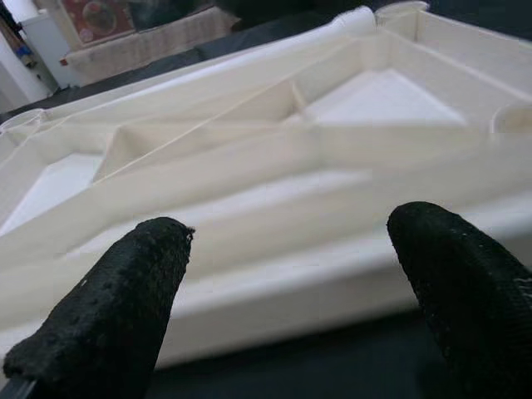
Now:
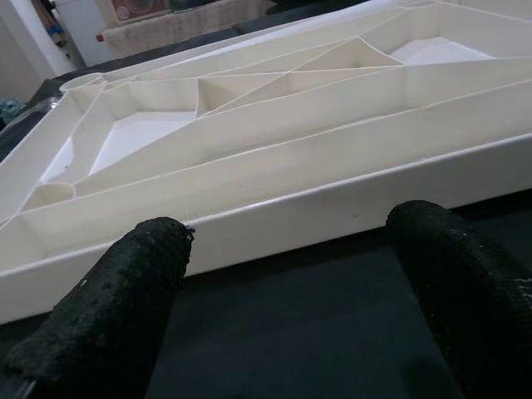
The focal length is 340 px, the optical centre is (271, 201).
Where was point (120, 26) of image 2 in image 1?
[84, 48]
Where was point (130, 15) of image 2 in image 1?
[93, 37]
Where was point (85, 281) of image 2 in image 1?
on the gripper
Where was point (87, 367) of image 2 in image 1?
on the gripper
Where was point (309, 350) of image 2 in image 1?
out of view
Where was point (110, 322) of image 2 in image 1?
on the gripper
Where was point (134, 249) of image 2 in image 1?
on the gripper
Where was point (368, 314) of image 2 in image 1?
out of view
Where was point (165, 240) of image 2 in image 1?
on the gripper
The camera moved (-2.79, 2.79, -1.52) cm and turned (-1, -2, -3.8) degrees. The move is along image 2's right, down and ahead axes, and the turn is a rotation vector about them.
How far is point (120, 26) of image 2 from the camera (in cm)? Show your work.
In image 1: (84, 48)
Lens distortion: small
Without the rotation = (84, 48) rotated by (1, 2, 3.8) degrees = (108, 32)
Parallax in x = 108 - 120 = -12 px
Pixels from centre = 108 - 271 = -163 px
Depth = (focal length * move right - pixels from centre * move ahead) / parallax = (340 * (-2.79) - (-163) * (-1.52)) / (-12) = (-948.6 - 247.76) / (-12) = -1196.36 / (-12) = 99.7 cm
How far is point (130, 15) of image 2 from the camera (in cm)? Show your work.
In image 1: (93, 37)
Lens distortion: small
Without the rotation = (93, 37) rotated by (1, 2, 3.8) degrees = (118, 21)
Parallax in x = 118 - 130 = -12 px
Pixels from centre = 118 - 271 = -153 px
Depth = (focal length * move right - pixels from centre * move ahead) / parallax = (340 * (-2.79) - (-153) * (-1.52)) / (-12) = (-948.6 - 232.56) / (-12) = -1181.16 / (-12) = 98.4 cm
